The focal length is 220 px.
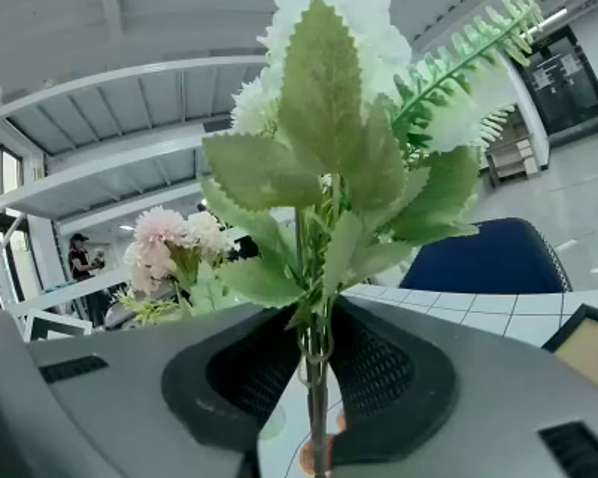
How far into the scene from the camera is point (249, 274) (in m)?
0.092

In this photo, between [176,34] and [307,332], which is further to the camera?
[176,34]

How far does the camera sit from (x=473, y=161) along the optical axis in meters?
0.078

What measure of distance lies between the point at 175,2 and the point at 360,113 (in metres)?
2.298

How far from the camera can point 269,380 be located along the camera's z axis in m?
0.090

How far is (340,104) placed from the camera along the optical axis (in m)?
0.064

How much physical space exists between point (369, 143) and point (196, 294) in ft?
0.844

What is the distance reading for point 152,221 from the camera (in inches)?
9.66

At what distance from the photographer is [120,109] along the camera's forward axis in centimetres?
95.0

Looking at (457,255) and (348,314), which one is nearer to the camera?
(348,314)

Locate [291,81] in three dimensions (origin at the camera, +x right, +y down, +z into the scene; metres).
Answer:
(-0.003, -0.051, 0.061)

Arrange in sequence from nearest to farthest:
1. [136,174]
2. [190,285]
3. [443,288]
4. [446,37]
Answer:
[190,285] < [443,288] < [136,174] < [446,37]

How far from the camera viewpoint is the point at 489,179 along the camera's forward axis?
3349 mm

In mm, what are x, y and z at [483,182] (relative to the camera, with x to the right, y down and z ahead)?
(3446, -887, 3339)

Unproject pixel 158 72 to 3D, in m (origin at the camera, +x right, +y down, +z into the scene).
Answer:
(-0.683, -0.736, 0.774)

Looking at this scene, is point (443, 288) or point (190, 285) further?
point (443, 288)

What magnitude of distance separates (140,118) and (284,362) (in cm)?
162.5

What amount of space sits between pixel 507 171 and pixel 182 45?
5.179 metres

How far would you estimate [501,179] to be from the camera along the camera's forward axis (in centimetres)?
318.8

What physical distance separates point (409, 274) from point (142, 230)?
602 millimetres

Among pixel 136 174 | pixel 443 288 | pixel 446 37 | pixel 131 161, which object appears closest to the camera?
pixel 443 288

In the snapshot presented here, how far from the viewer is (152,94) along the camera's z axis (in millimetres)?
951

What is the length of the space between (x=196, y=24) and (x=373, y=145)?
232.6 cm
